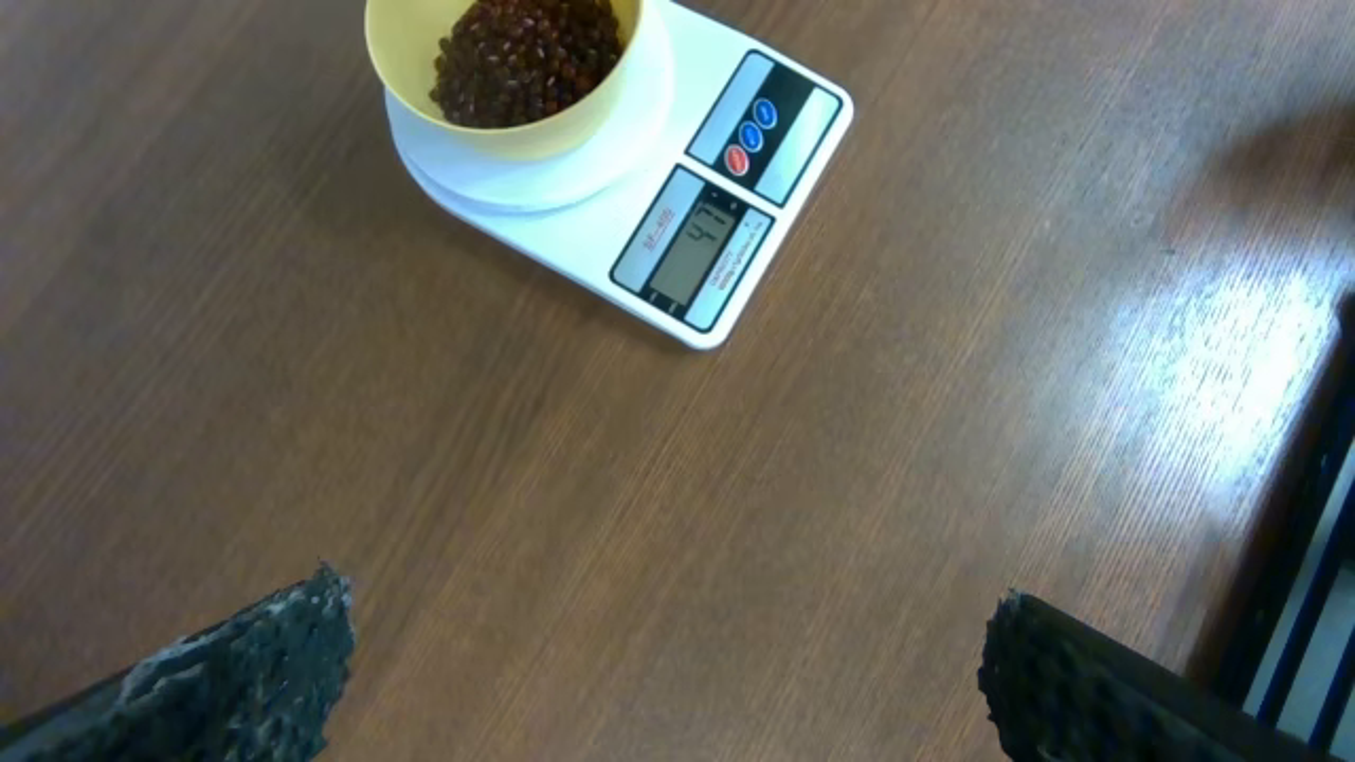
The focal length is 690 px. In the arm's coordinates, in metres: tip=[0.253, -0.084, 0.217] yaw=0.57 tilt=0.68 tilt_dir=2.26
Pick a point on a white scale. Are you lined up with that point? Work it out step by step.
White scale: at (657, 212)
Where the gripper would land, going straight down: (721, 562)
Error right in the image ≈ -0.031 m
Error up in the image ≈ 0.163 m
Image right, in the arm's axes = (cos(yaw), sin(yaw)) = (cos(0.57), sin(0.57)) = (0.842, 0.540)
Image up, in the arm's axes = (-sin(yaw), cos(yaw)) = (-0.540, 0.842)
Move = error right × image right + error up × image up = -0.031 × (0.842, 0.540) + 0.163 × (-0.540, 0.842) = (-0.114, 0.121) m
Goal = tip + move = (0.253, -0.084) + (-0.114, 0.121) = (0.139, 0.037) m
Distance to move = √((-0.114)² + 0.121²) = 0.166 m
Lined up (within 0.02 m)? 0.166 ≥ 0.02, so no
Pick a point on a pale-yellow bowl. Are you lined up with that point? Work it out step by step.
Pale-yellow bowl: at (504, 140)
Where the gripper would land, going straight down: (721, 562)
Error right in the image ≈ -0.087 m
Error up in the image ≈ 0.170 m
Image right, in the arm's axes = (cos(yaw), sin(yaw)) = (cos(0.57), sin(0.57)) = (0.842, 0.540)
Image up, in the arm's axes = (-sin(yaw), cos(yaw)) = (-0.540, 0.842)
Move = error right × image right + error up × image up = -0.087 × (0.842, 0.540) + 0.170 × (-0.540, 0.842) = (-0.165, 0.096) m
Goal = tip + move = (0.253, -0.084) + (-0.165, 0.096) = (0.088, 0.012) m
Distance to move = √((-0.165)² + 0.096²) = 0.191 m
Lined up (within 0.02 m)? 0.191 ≥ 0.02, so no
